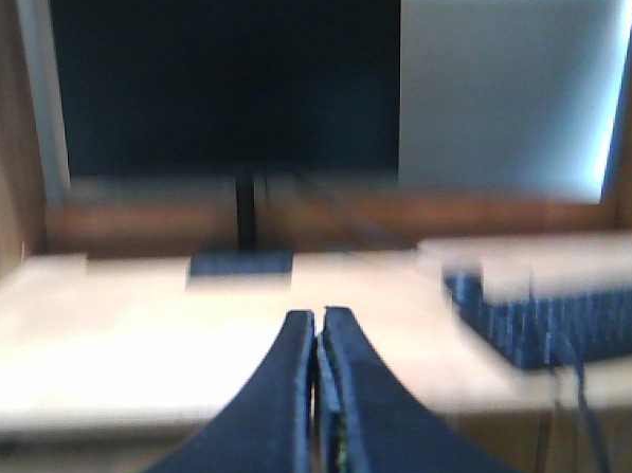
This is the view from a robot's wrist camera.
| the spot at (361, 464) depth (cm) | 6.8 |
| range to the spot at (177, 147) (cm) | 87.5 |
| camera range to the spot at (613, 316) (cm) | 67.2 |
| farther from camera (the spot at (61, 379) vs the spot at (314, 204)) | spot at (314, 204) |
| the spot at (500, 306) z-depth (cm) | 68.9 |
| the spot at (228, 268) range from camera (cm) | 92.1 |
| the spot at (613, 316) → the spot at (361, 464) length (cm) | 71.2 |
